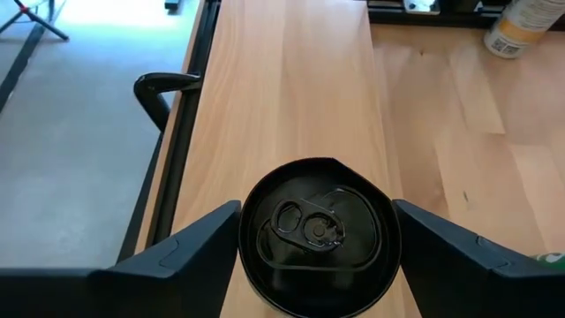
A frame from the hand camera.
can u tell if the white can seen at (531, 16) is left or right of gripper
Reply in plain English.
To center on the white can seen at (531, 16), the arm must translate right.

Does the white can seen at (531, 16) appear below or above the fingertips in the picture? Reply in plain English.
In the picture, the white can seen at (531, 16) is above the fingertips.

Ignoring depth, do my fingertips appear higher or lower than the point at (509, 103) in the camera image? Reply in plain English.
The fingertips are lower in the camera image.

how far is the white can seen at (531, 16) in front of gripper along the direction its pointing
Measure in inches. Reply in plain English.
The remaining forward travel before the fingers are even with the white can seen at (531, 16) is 11.8 in.

